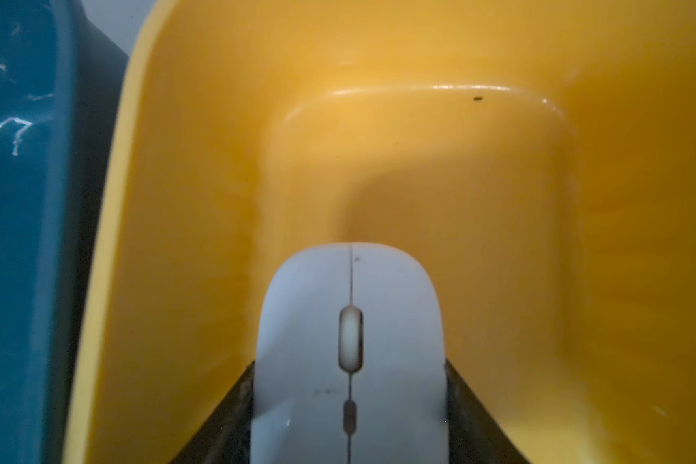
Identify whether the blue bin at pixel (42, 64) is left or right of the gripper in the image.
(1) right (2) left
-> 2
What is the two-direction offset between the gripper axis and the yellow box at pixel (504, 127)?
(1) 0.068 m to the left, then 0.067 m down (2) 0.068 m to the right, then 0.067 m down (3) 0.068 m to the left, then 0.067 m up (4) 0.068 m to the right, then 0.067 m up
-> 4
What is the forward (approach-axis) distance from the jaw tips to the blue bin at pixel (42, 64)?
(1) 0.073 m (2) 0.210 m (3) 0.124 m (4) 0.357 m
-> 1
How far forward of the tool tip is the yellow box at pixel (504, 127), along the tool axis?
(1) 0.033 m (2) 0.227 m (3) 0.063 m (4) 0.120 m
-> 3
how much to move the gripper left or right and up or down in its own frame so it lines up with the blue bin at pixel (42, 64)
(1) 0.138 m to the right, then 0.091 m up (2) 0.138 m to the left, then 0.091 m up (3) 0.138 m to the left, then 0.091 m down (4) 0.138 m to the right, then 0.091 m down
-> 2
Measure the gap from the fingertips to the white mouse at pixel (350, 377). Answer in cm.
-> 2.5 cm
